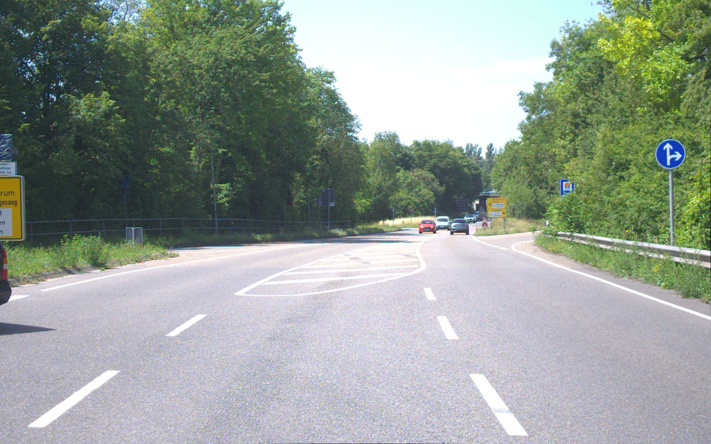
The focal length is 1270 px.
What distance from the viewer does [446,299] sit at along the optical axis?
67.0 feet

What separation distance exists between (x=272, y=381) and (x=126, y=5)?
5794 cm

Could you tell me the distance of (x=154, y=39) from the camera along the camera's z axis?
5958 cm

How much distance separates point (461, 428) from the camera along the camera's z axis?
8563 millimetres

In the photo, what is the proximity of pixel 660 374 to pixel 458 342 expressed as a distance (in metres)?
3.03

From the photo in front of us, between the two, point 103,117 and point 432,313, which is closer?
point 432,313

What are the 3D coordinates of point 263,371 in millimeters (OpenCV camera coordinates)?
(-807, 1373, 11367)

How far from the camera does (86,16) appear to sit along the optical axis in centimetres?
5855

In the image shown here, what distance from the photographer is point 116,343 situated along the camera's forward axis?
1358cm

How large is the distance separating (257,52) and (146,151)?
925cm

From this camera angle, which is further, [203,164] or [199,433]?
[203,164]

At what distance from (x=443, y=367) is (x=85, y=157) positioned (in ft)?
140

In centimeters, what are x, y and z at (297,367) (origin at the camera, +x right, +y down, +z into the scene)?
(-51, 137, 1170)

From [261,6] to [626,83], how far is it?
3045 centimetres

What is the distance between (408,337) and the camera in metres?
14.4

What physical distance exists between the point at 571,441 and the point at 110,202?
5000 cm

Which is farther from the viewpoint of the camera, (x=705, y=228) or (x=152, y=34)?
(x=152, y=34)

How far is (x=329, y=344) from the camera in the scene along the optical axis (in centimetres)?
1368

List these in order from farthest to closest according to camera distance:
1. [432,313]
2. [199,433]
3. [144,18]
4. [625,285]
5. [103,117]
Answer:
[144,18]
[103,117]
[625,285]
[432,313]
[199,433]

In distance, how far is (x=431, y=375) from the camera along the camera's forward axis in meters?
11.3

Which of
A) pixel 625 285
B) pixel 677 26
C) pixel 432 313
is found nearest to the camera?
pixel 432 313

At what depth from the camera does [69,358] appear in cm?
1216

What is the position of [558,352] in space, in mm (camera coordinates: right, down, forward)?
(2087, 1367, 12896)
